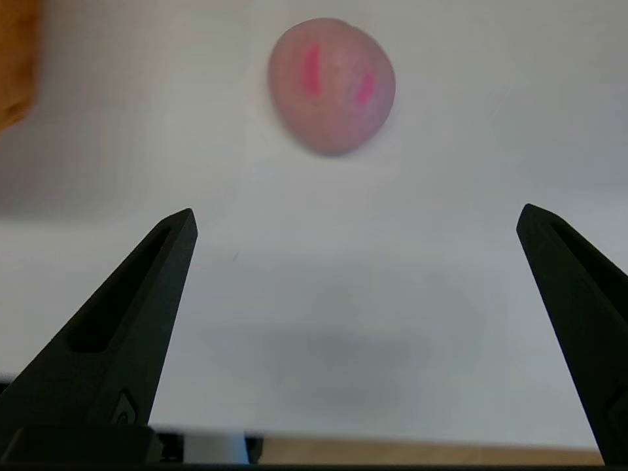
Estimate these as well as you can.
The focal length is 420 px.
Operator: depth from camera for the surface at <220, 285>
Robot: Its depth is about 26 cm.
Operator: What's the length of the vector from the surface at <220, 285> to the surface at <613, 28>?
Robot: approx 30 cm
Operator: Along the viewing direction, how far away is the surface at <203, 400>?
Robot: Depth: 26 cm.
